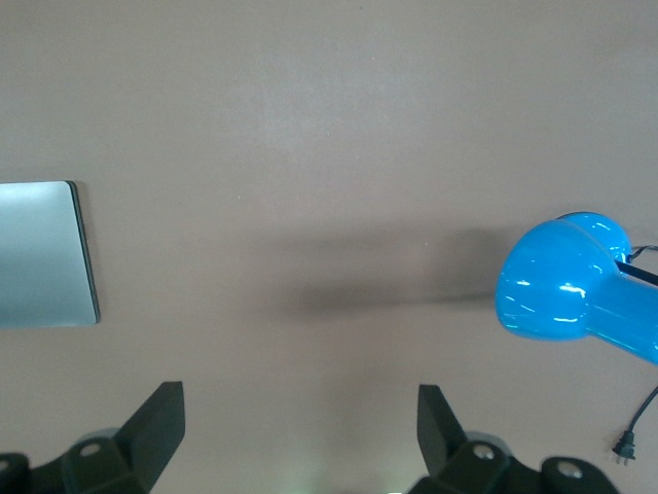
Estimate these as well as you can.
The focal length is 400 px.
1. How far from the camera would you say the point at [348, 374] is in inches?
Judging by eye, the point at [348, 374] is 23.8 inches from the camera.
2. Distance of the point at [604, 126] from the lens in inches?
The camera's distance to the point at [604, 126] comes out to 20.4 inches.
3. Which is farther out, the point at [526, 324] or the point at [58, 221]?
Checking the point at [526, 324] against the point at [58, 221], the farther from the camera turns out to be the point at [58, 221].
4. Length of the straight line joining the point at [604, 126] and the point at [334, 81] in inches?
The vector from the point at [604, 126] to the point at [334, 81] has a length of 14.1 inches.
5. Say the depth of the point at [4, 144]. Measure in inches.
Looking through the camera, the point at [4, 144] is about 21.2 inches away.
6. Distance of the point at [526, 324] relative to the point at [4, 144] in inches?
The point at [4, 144] and the point at [526, 324] are 26.7 inches apart.
